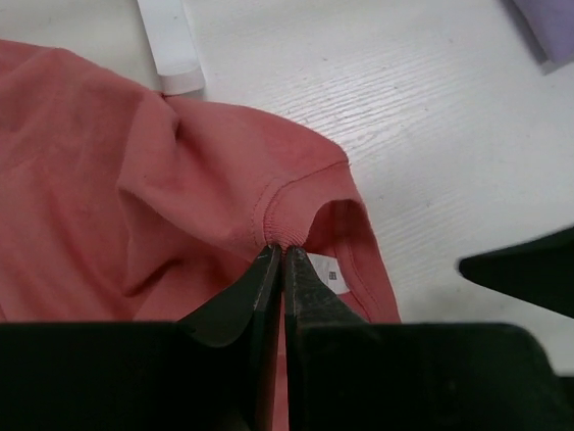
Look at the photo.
- How much distance lies between the point at (290, 21) and the point at (569, 348), point to point, in meters?
- 0.312 m
- hey which is further back, the point at (6, 178) or the point at (294, 245)
- the point at (6, 178)
- In three-dimensional space, how far apart are the point at (6, 178) and the point at (10, 162), in meters?
- 0.010 m
